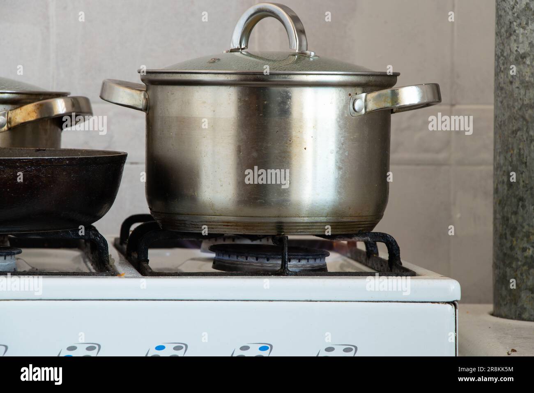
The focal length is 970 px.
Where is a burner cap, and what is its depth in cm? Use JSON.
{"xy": [267, 258], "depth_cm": 89.3}
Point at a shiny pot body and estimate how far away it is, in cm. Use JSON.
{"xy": [272, 145], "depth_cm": 84.5}
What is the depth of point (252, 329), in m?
0.780
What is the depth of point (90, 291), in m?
0.775
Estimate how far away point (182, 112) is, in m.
0.863
